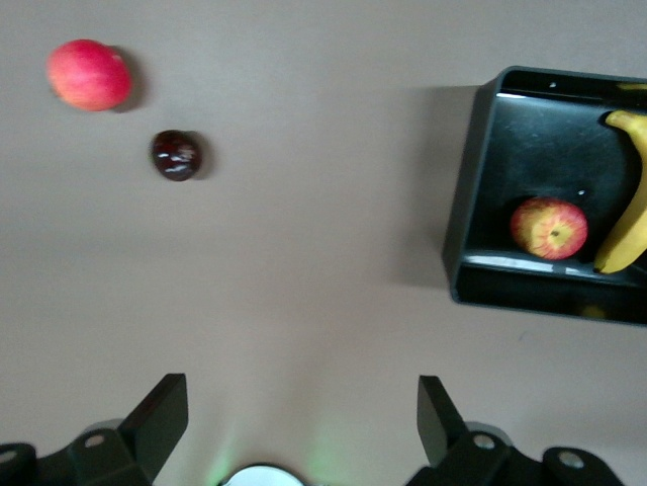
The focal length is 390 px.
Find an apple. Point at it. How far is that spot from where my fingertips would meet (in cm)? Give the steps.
Where the fingertips would meet: pixel (302, 395), depth ~ 16.4 cm
Apple: pixel (550, 227), depth ~ 42.7 cm
Forward = object depth - fingertip depth = 42.7 - 16.4 = 26.3 cm
Right of the fingertips ~ 25.6 cm
Down from the fingertips ~ -8.4 cm
Straight-line distance = sqrt(forward**2 + right**2 + down**2) = sqrt(26.3**2 + 25.6**2 + (-8.4)**2) = 37.7 cm
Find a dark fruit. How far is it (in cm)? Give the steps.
Pixel: (176, 156)
Edges: (172, 131), (179, 180)
Apparent size = sqrt((179 - 172)**2 + (180 - 131)**2) = 49 px
True size ~ 5.7 cm
Distance from the camera = focal length * true size / apparent size = 390 * 5.7 / 49 = 45.4 cm
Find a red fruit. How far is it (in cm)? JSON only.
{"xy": [88, 74], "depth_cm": 41.9}
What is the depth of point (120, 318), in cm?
59.3
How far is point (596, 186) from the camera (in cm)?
47.5
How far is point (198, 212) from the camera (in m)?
0.527
